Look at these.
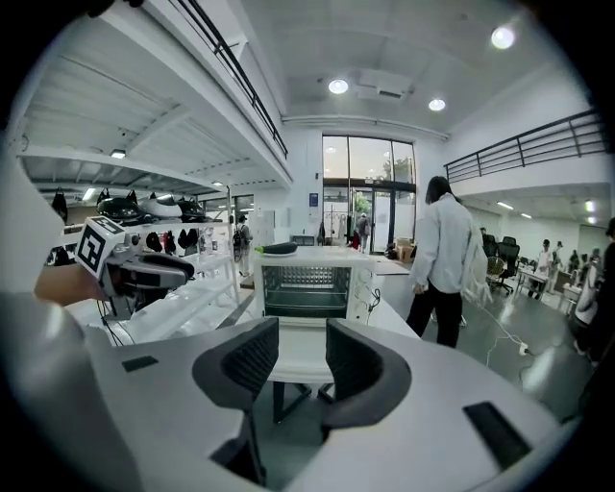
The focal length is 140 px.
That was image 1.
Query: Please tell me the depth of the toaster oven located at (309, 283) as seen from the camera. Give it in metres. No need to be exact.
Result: 0.7
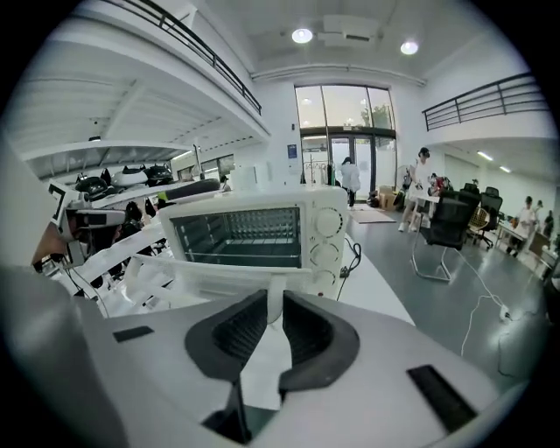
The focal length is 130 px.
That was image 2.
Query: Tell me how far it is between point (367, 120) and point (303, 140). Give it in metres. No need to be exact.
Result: 2.5
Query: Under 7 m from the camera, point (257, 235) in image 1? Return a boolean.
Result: True
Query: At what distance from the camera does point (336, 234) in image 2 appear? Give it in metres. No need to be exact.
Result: 0.2
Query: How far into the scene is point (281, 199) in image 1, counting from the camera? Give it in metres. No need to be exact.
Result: 4.7
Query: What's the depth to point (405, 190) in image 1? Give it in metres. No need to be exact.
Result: 4.5
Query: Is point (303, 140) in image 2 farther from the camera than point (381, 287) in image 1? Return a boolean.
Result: True
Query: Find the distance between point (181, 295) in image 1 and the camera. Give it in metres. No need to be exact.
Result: 1.3
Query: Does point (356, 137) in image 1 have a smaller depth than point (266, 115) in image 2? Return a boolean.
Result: False
